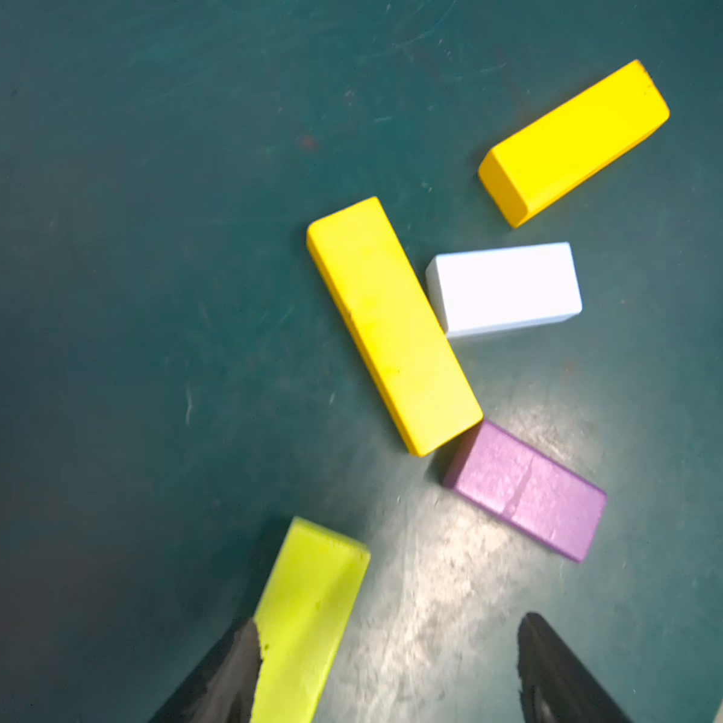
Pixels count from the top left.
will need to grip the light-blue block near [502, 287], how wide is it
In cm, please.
3.0 cm

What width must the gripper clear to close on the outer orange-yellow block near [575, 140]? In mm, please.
30 mm

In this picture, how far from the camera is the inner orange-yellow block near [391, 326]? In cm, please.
15.0 cm

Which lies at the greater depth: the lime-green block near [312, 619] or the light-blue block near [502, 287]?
the light-blue block

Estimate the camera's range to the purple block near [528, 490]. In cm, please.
15.3 cm

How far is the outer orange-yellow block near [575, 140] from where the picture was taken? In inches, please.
6.7 in

